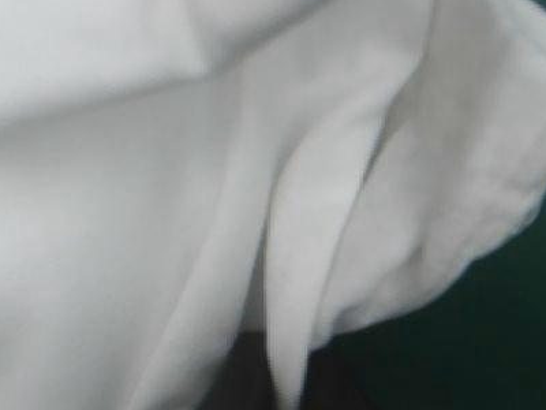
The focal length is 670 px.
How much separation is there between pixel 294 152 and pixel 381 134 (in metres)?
0.014

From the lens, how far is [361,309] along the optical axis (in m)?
0.113

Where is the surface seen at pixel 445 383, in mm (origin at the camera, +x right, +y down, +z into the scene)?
(31, 32, 120)

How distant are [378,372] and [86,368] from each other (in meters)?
0.054

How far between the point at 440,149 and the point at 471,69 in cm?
1.3

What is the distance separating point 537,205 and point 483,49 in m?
0.026

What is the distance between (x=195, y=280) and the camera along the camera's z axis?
11.6cm

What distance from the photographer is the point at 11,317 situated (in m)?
0.124

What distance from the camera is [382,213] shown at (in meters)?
0.107

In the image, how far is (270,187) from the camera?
4.35 inches

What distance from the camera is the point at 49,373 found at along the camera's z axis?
12.6 cm

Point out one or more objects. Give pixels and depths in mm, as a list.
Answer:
- T-shirt (89, 182): 118 mm

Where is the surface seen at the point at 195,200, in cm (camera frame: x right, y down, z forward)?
(-1.3, -0.1, 11.6)

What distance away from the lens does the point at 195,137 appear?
0.114m

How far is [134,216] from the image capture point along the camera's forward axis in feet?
0.388
